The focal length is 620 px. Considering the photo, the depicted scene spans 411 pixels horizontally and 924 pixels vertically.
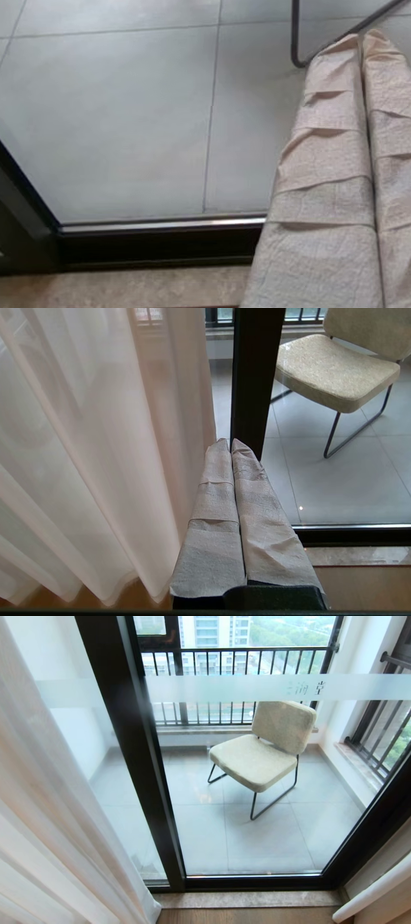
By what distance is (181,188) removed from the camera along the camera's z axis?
1255mm

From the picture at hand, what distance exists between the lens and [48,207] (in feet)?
3.803

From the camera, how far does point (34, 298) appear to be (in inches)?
49.18

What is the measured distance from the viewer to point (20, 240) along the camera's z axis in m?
1.147

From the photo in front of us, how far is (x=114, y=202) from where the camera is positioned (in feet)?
4.085
